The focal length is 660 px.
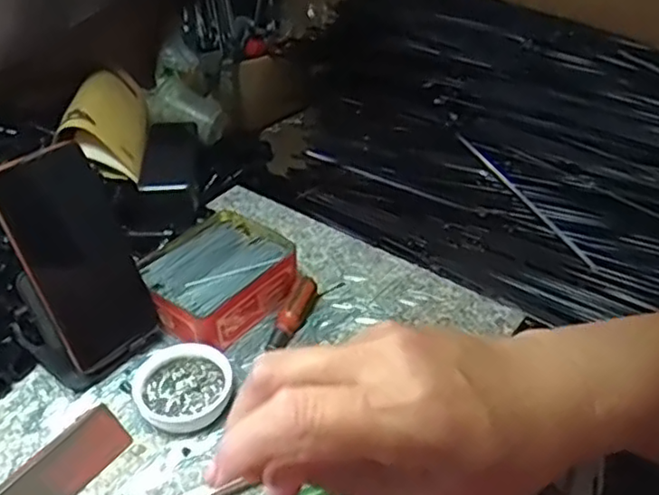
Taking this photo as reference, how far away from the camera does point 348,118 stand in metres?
0.767

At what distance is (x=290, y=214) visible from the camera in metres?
0.717

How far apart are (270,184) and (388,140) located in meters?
0.147

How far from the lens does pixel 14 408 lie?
51.5cm

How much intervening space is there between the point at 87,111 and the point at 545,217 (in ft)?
1.540

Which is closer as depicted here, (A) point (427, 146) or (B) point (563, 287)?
(B) point (563, 287)

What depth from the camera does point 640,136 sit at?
609 millimetres

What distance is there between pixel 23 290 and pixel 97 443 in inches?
4.99

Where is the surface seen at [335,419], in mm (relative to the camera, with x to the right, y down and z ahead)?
(2, 53, 203)

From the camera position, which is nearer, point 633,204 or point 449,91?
point 633,204

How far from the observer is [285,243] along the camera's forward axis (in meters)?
0.604

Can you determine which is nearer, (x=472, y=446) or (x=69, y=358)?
(x=472, y=446)

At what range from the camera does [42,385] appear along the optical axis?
1.746ft

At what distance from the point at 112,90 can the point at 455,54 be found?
0.388 metres

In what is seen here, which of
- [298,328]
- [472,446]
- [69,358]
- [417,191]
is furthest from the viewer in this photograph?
[417,191]

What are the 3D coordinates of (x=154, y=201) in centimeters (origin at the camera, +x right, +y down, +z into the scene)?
(-17.6, -4.6, 65.8)

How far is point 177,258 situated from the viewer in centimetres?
59.3

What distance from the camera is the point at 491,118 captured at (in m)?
0.695

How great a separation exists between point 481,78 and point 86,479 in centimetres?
54.9

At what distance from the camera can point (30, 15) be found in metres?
0.629

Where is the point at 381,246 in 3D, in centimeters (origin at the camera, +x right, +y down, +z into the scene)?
(5.3, -0.1, 67.5)

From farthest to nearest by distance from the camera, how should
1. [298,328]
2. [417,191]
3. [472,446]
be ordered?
[417,191] → [298,328] → [472,446]

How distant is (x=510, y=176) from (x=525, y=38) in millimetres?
161
